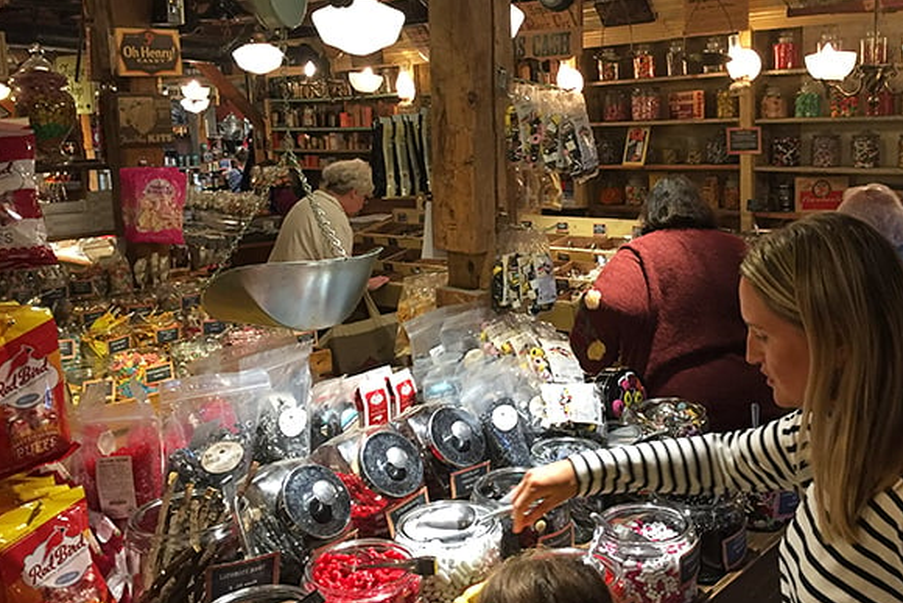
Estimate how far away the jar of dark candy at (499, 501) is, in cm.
187.2
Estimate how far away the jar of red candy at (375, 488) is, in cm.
188.0
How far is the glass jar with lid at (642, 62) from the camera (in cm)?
796.1
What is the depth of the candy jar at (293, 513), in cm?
171.2
